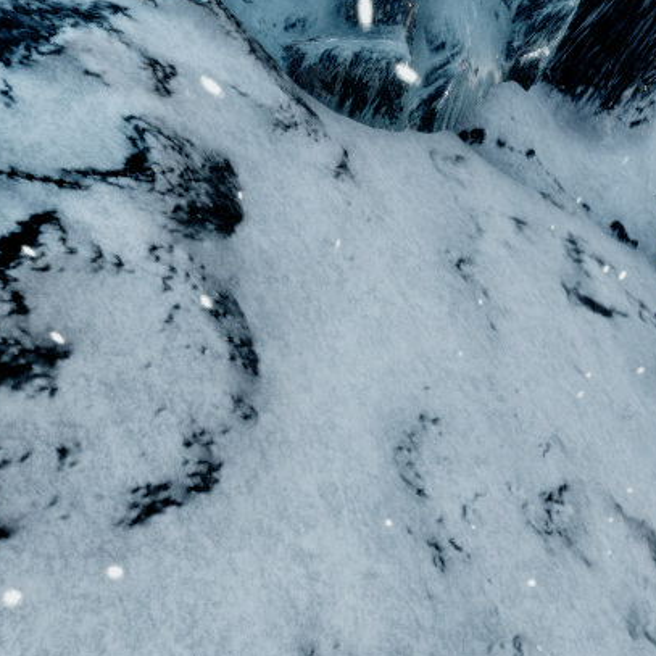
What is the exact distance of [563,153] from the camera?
30.5 feet

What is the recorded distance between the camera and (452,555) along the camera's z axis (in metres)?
3.72

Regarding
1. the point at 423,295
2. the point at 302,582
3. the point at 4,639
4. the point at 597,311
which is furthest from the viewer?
the point at 597,311

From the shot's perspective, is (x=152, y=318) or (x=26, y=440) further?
(x=152, y=318)

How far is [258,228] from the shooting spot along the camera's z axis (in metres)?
4.68

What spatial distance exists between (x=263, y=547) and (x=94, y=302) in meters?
1.85

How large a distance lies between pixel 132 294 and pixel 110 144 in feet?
4.38

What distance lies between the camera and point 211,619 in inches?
109

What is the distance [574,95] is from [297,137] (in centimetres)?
645

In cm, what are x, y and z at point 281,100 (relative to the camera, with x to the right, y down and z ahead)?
(-46, -237, 591)

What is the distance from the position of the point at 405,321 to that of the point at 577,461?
7.71 feet

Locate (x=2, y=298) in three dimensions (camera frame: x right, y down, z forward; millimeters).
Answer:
(-1801, -135, 3081)

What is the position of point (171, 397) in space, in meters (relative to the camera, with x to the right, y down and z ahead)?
(-0.98, 0.46, 3.32)

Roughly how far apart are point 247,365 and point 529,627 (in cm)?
297

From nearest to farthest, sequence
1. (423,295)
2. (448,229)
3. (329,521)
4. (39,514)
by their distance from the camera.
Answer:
(39,514), (329,521), (423,295), (448,229)

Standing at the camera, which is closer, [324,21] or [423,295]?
[423,295]

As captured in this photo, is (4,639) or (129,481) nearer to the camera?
(4,639)

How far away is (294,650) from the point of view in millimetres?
2889

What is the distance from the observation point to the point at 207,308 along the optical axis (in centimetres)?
385

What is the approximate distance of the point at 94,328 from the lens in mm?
3268

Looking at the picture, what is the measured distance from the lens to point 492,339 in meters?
5.62

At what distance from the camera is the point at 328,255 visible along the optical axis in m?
5.05

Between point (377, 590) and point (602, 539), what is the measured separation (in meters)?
2.56
